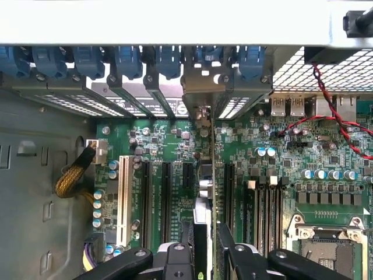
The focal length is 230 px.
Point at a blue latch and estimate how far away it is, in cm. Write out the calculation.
Location: (125, 61)
Edge pixels: (115, 63), (140, 61)
Size in pixels = √((140 − 115)² + (63 − 61)²) = 25 px
Actual size ≈ 1.2 cm
Depth = focal length × actual size ÷ size in pixels = 230 × 1.2 ÷ 25 = 11.0 cm
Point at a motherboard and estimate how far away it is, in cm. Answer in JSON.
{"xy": [163, 137], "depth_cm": 23.2}
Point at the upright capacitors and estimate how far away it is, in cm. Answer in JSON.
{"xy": [113, 166], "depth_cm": 22.7}
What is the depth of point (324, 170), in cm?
22.4
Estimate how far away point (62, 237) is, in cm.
19.2
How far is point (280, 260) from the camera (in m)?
0.10
